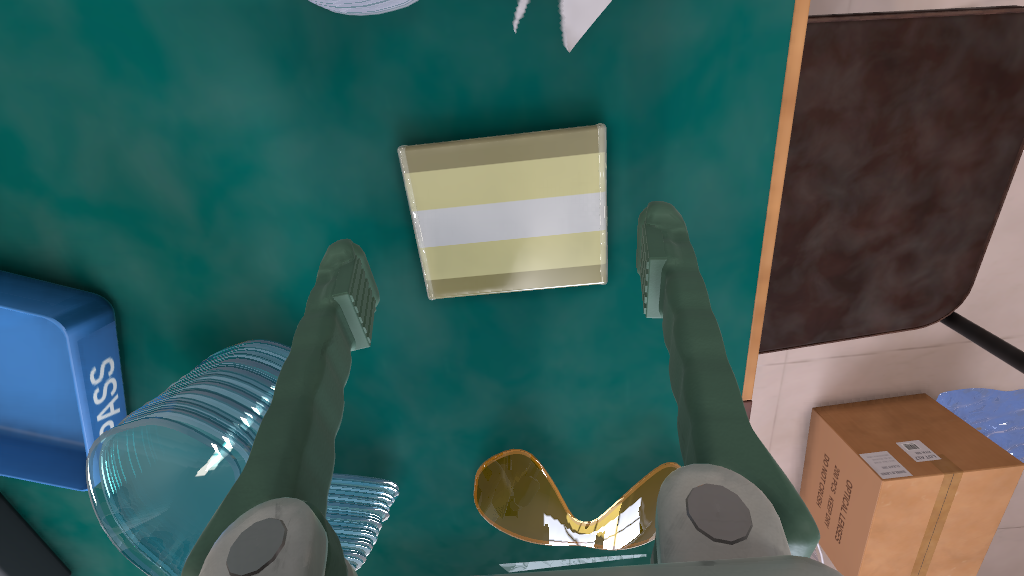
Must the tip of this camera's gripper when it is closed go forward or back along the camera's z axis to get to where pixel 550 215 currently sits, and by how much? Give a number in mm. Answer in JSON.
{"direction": "forward", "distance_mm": 27}

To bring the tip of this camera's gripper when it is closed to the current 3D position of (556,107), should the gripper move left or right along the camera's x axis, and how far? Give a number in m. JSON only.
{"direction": "right", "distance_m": 0.025}

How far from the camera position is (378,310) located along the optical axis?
23.5cm

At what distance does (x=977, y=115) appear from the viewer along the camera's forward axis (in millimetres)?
460

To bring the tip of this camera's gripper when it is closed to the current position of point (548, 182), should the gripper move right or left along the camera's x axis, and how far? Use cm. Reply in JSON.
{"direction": "right", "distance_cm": 2.2}

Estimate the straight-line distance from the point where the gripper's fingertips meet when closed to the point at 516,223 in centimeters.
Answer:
3.5

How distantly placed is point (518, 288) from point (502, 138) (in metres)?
0.076

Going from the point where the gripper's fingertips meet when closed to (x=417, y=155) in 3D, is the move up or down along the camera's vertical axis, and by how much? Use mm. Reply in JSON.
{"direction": "up", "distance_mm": 48}

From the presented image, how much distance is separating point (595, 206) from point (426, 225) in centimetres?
8.5

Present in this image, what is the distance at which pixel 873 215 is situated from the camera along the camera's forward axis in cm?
50.8

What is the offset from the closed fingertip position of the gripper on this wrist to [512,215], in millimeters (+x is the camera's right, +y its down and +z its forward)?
(5, -22, 28)

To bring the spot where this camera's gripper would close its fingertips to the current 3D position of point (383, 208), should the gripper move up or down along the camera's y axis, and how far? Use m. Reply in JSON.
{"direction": "up", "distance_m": 0.027}

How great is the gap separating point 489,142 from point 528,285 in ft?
0.246

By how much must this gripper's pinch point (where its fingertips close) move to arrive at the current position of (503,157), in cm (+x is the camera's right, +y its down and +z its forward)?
(0.0, -4.7, 1.6)

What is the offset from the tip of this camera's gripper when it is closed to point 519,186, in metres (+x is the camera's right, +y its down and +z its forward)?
(0.008, -0.035, 0.022)

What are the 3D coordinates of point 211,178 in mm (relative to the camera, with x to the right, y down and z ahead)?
(-150, -55, 205)

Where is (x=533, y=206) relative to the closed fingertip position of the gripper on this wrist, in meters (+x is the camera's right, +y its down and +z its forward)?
(0.015, -0.026, 0.026)

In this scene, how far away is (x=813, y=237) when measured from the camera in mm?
521

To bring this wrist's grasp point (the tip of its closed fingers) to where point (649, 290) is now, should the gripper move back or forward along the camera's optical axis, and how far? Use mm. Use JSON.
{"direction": "back", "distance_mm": 35}

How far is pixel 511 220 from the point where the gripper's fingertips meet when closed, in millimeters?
35
